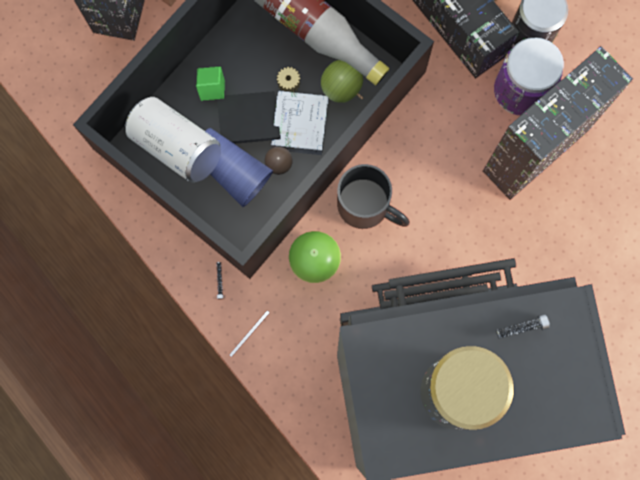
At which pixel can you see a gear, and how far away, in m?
[288, 80], 1.477 m

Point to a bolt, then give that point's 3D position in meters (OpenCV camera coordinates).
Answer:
(524, 327), at (0.205, 0.088, 1.006)

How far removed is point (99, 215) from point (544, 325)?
1376mm

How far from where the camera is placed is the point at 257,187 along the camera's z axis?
142.6 cm

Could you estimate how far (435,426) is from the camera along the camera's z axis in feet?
3.283

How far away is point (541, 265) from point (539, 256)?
0.013 m

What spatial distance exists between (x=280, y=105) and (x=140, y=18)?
259 mm

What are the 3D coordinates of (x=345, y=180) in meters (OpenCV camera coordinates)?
(0.036, -0.083, 1.403)

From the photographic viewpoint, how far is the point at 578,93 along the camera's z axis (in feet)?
4.083

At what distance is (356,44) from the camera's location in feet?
4.557

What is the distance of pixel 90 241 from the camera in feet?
7.115

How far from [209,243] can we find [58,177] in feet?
3.006

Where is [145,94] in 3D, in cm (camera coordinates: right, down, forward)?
(-25.2, -21.0, 145.1)

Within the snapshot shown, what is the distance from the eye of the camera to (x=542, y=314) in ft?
3.317

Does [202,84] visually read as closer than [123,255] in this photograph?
Yes

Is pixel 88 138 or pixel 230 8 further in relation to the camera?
pixel 230 8

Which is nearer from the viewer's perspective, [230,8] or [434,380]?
[434,380]

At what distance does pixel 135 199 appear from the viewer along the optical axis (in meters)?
1.448

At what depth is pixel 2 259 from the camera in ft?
5.923
